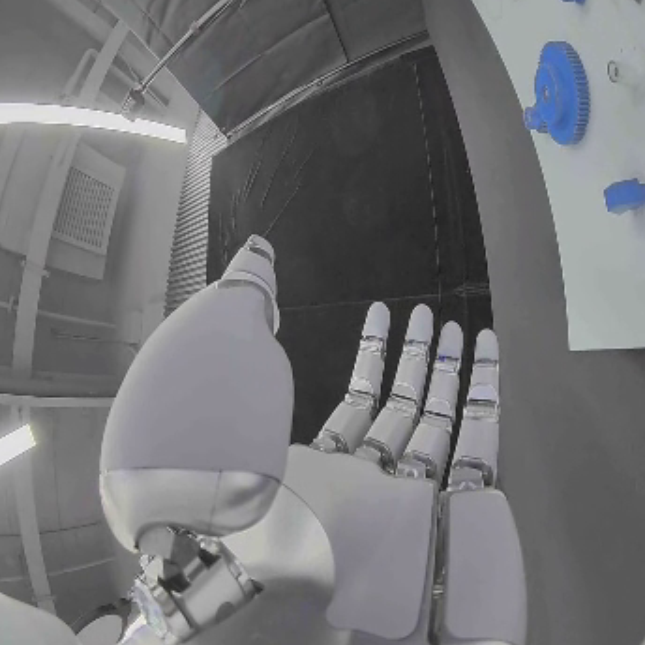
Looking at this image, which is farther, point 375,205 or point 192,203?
point 192,203

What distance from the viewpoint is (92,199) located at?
136.9cm

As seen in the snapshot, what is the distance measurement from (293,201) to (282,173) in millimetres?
136

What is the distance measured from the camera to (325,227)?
909 millimetres

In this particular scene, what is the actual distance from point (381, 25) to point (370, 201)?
2.156 ft

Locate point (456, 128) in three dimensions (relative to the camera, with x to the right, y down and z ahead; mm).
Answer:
(440, -486, 666)

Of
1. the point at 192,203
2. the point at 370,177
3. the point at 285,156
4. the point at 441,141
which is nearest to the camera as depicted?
the point at 441,141

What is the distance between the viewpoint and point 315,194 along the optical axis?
928mm

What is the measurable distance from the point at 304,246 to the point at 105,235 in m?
1.786

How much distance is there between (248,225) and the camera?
1102mm

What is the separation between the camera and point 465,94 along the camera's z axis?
0.360 meters

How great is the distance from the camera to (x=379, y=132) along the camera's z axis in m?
0.803

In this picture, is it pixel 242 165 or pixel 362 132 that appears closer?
pixel 362 132

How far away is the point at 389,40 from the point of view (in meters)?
0.810

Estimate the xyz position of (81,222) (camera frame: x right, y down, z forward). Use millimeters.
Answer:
(-1803, -588, 1323)

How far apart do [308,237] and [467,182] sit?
0.578m

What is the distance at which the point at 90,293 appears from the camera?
4.880 ft

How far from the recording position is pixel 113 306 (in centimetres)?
165.9

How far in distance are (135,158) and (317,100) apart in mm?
1744

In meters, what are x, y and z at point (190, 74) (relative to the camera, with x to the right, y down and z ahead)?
(-0.645, -0.999, 0.928)

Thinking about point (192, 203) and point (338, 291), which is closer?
point (338, 291)

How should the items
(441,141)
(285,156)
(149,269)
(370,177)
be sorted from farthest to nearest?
(149,269)
(285,156)
(370,177)
(441,141)

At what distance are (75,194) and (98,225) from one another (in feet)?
0.919
